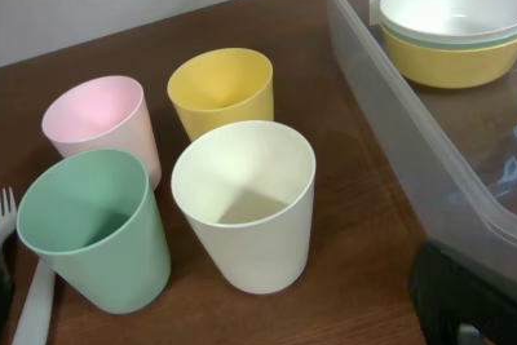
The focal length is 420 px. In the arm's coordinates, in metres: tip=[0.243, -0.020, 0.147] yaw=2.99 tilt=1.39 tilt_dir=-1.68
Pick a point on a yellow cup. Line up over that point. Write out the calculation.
Yellow cup: pixel (220, 87)
Spot straight below the gripper: below the image
Offset right in the image ≈ -0.019 m
Offset up in the image ≈ 0.228 m
Image right, in the arm's axes = (cos(yaw), sin(yaw)) = (cos(2.99), sin(2.99)) = (-0.989, 0.151)
Image up, in the arm's axes = (-sin(yaw), cos(yaw)) = (-0.151, -0.989)
Move = offset right × image right + offset up × image up = -0.019 × (-0.989, 0.151) + 0.228 × (-0.151, -0.989) = (-0.016, -0.228) m
Goal = tip + move = (0.243, -0.020) + (-0.016, -0.228) = (0.227, -0.248) m
Length of the move = √((-0.016)² + (-0.228)²) = 0.229 m
Already lined up (within 0.02 m)? 0.229 ≥ 0.02, so no
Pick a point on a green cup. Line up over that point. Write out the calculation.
Green cup: pixel (91, 230)
Spot straight below the gripper: below the image
Offset right in the image ≈ -0.117 m
Offset up in the image ≈ 0.128 m
Image right, in the arm's axes = (cos(yaw), sin(yaw)) = (cos(2.99), sin(2.99)) = (-0.989, 0.151)
Image up, in the arm's axes = (-sin(yaw), cos(yaw)) = (-0.151, -0.989)
Move = offset right × image right + offset up × image up = -0.117 × (-0.989, 0.151) + 0.128 × (-0.151, -0.989) = (0.096, -0.144) m
Goal = tip + move = (0.243, -0.020) + (0.096, -0.144) = (0.339, -0.164) m
Length of the move = √(0.096² + (-0.144)²) = 0.173 m
Already lined up (within 0.02 m)? 0.173 ≥ 0.02, so no
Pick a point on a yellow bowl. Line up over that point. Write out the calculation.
Yellow bowl: pixel (447, 69)
Spot straight below the gripper: below the image
Offset right in the image ≈ 0.158 m
Offset up in the image ≈ 0.225 m
Image right, in the arm's axes = (cos(yaw), sin(yaw)) = (cos(2.99), sin(2.99)) = (-0.989, 0.151)
Image up, in the arm's axes = (-sin(yaw), cos(yaw)) = (-0.151, -0.989)
Move = offset right × image right + offset up × image up = 0.158 × (-0.989, 0.151) + 0.225 × (-0.151, -0.989) = (-0.190, -0.199) m
Goal = tip + move = (0.243, -0.020) + (-0.190, -0.199) = (0.053, -0.219) m
Length of the move = √((-0.190)² + (-0.199)²) = 0.275 m
Already lined up (within 0.02 m)? 0.275 ≥ 0.02, so no
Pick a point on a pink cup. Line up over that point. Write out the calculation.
Pink cup: pixel (97, 119)
Spot straight below the gripper: below the image
Offset right in the image ≈ -0.121 m
Offset up in the image ≈ 0.214 m
Image right, in the arm's axes = (cos(yaw), sin(yaw)) = (cos(2.99), sin(2.99)) = (-0.989, 0.151)
Image up, in the arm's axes = (-sin(yaw), cos(yaw)) = (-0.151, -0.989)
Move = offset right × image right + offset up × image up = -0.121 × (-0.989, 0.151) + 0.214 × (-0.151, -0.989) = (0.087, -0.230) m
Goal = tip + move = (0.243, -0.020) + (0.087, -0.230) = (0.330, -0.250) m
Length of the move = √(0.087² + (-0.230)²) = 0.246 m
Already lined up (within 0.02 m)? 0.246 ≥ 0.02, so no
